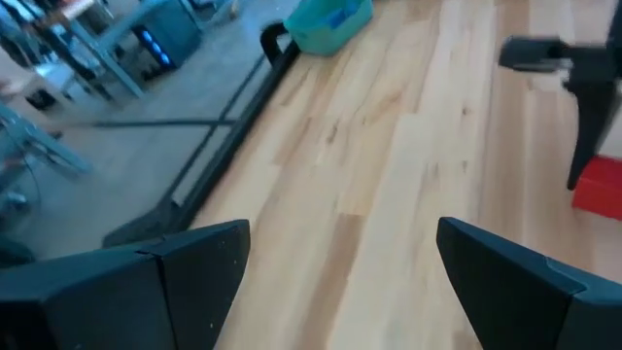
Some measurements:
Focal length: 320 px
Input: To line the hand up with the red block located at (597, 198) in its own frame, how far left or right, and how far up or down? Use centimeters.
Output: Go 20.1 centimeters right and 3.9 centimeters down.
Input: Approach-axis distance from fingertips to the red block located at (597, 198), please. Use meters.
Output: Approx. 0.118 meters.
